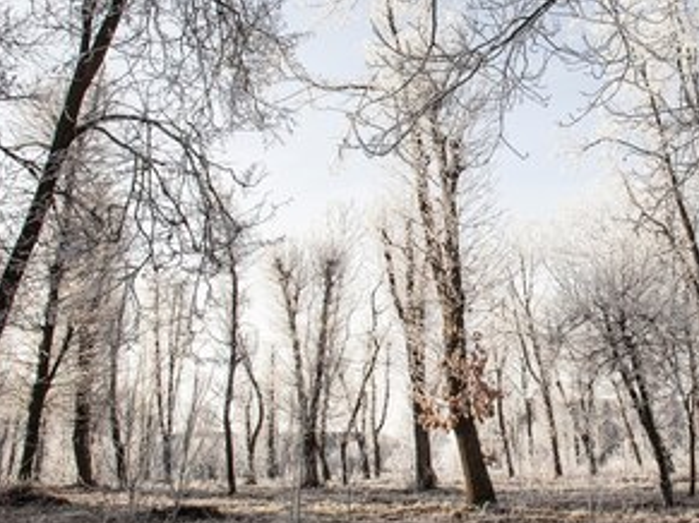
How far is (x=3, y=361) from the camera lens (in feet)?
83.5

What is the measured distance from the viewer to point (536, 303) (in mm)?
35311

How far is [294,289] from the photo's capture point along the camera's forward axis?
32148 mm

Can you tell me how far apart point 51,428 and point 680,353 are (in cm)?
3080

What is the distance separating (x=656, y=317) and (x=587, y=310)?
4.11 feet

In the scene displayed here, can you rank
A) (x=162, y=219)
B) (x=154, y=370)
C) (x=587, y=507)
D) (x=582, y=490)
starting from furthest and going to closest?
(x=582, y=490), (x=587, y=507), (x=154, y=370), (x=162, y=219)

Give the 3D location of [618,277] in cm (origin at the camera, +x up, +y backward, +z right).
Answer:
(-29, -1449, 492)

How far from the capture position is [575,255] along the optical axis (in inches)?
717

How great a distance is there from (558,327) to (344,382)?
21648 millimetres

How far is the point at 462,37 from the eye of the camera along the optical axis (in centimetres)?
435

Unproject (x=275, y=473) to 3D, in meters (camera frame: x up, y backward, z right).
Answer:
(-9.09, -36.65, -2.97)

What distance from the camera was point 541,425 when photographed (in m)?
51.4

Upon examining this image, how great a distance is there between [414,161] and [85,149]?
521 cm

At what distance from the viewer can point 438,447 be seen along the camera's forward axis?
5032 cm

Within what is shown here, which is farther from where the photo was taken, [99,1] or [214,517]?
[214,517]

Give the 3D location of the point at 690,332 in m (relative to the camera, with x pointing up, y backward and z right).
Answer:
(-1.43, -15.52, 6.78)

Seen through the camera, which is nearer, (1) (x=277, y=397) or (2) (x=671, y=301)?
(2) (x=671, y=301)

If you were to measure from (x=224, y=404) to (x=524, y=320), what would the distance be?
12690 mm

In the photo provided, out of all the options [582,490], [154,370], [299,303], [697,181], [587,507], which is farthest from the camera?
[299,303]

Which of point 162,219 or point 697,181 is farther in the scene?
point 162,219

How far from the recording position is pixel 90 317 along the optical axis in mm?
21475

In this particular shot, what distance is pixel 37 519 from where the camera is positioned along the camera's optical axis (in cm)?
1442

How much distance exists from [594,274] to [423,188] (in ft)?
12.3
